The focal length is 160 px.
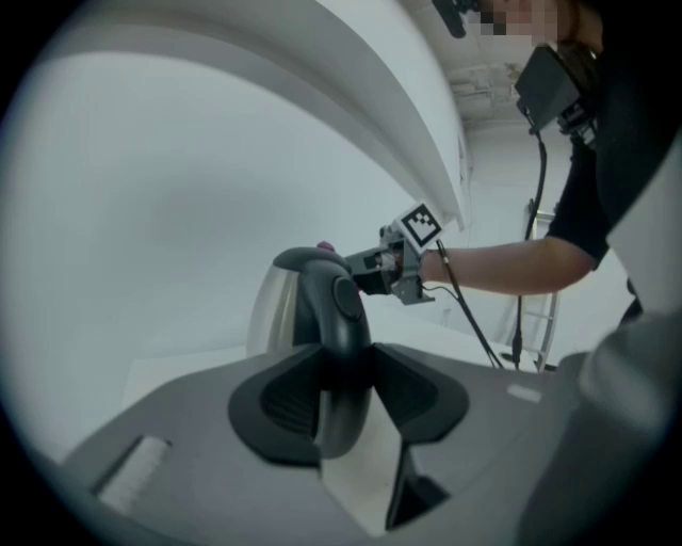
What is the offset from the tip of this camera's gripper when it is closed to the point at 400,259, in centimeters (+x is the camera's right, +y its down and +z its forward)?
(8.2, -7.1, 12.6)

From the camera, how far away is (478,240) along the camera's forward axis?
127.1cm

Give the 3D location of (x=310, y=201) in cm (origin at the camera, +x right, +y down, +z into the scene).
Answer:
(-6.9, -15.8, 34.1)

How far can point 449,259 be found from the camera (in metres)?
0.24

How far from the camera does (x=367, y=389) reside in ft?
0.33

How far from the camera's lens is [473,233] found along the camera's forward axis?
1.30 meters

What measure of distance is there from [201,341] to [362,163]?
1.935 feet

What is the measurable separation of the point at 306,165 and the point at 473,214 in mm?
1777

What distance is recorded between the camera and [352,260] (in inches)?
9.14

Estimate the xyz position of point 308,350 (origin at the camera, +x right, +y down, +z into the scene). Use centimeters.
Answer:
(-2.1, 5.0, 9.4)

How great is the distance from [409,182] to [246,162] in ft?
2.11

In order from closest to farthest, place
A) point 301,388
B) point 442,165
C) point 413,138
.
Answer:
point 301,388, point 413,138, point 442,165

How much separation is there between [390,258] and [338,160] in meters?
0.30

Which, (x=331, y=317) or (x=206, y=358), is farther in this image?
(x=206, y=358)

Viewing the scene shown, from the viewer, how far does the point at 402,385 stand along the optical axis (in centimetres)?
7.7

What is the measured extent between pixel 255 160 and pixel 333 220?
8.72 inches

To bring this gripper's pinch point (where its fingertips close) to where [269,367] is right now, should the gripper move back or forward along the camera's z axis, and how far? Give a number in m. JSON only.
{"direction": "back", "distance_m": 0.040}

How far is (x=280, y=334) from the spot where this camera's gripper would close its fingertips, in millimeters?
54

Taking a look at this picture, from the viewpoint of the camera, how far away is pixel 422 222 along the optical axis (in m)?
0.22

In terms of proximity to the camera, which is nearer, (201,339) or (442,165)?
(201,339)

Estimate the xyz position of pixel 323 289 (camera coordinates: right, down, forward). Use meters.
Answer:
(-0.012, 0.013, 0.107)

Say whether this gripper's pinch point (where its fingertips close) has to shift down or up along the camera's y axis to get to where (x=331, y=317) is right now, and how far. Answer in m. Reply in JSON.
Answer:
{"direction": "up", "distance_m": 0.023}

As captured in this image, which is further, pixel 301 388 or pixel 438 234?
pixel 438 234

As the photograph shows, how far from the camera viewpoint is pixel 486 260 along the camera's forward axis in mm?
210

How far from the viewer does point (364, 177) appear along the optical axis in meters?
0.43

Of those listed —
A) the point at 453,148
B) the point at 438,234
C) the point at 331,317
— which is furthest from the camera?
the point at 453,148

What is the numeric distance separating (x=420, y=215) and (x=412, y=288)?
0.11 metres
